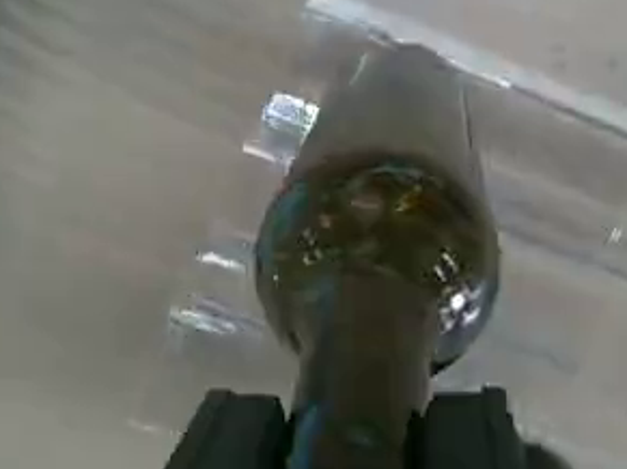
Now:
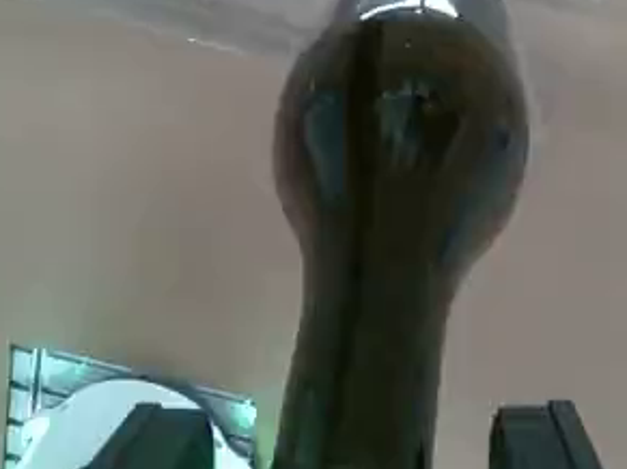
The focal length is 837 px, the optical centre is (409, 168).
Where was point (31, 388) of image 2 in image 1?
out of view
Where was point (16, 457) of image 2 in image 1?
out of view
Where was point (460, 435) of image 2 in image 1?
out of view
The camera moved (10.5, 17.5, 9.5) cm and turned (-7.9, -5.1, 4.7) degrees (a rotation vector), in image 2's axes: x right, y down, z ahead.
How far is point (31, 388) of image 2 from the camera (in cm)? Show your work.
In image 1: out of view, so can't triangulate
Depth ≈ 67.1 cm
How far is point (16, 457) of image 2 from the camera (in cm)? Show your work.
In image 1: out of view, so can't triangulate
Depth ≈ 70.0 cm
